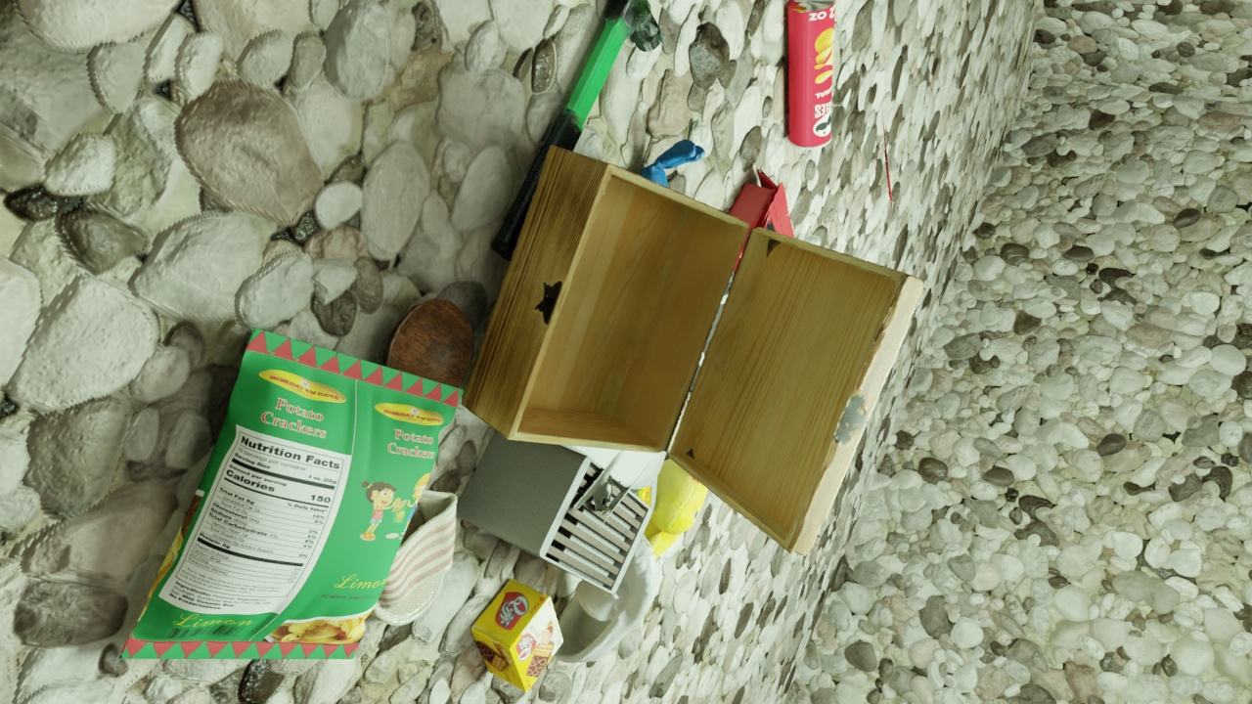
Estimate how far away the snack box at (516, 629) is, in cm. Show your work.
Opposite edges: (546, 594), (491, 672)
True size parallel to the image plane ≈ 11.7 cm
Size in the image = sqrt((546 - 491)^2 + (672 - 594)^2) = 95 px
Focal length ≈ 900 px
Depth = focal length * true size / size in the image = 900 * 11.7 / 95 = 110.8 cm
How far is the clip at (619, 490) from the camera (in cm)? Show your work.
Opposite edges: (624, 451), (571, 510)
True size parallel to the image plane ≈ 8.6 cm
Size in the image = sqrt((624 - 571)^2 + (510 - 451)^2) = 79 px
Depth = focal length * true size / size in the image = 900 * 8.6 / 79 = 98.0 cm
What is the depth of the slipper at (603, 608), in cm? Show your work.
Opposite edges: (555, 656), (661, 580)
True size parallel to the image plane ≈ 17.3 cm
Size in the image = sqrt((661 - 555)^2 + (656 - 580)^2) = 130 px
Depth = focal length * true size / size in the image = 900 * 17.3 / 130 = 119.8 cm
